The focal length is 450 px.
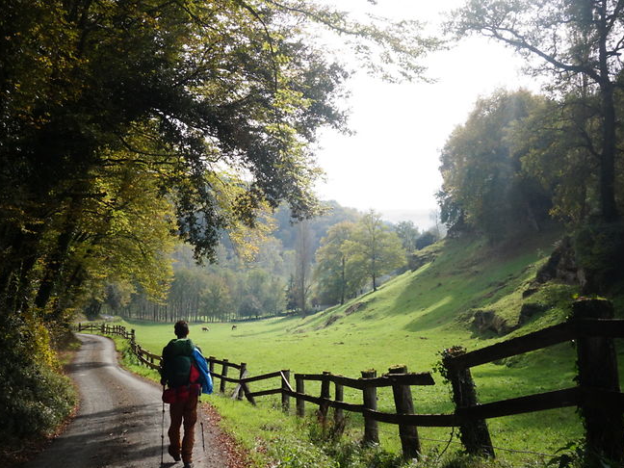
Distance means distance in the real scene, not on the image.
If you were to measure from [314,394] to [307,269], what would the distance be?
61.0 m

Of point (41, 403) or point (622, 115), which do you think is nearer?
point (41, 403)

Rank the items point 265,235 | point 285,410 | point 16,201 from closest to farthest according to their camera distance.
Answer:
point 16,201 → point 285,410 → point 265,235

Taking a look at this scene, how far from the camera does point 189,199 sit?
13091mm

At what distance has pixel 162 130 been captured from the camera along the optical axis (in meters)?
11.0

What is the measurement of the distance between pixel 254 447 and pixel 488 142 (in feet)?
147

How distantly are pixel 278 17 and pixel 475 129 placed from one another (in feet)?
138

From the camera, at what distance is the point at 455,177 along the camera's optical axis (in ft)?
162

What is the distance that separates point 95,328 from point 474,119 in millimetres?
55491

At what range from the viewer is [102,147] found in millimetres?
10797

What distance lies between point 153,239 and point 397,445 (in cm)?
1572

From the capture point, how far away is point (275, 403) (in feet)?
48.4

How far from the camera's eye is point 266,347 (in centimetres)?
3918

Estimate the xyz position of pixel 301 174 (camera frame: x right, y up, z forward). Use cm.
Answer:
(-34, 169, 1320)

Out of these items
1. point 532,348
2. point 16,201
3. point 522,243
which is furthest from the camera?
point 522,243

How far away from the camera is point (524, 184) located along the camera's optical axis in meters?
46.8

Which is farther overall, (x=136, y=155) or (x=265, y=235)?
(x=265, y=235)

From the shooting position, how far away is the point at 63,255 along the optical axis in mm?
17124

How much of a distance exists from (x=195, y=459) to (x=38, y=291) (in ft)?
46.7

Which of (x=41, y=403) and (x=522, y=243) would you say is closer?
(x=41, y=403)

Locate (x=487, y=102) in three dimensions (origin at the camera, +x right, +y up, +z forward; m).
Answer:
(17.30, 12.95, 47.71)

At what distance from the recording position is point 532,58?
22.9m

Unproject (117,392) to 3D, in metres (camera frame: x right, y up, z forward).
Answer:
(-7.75, -6.32, 16.78)
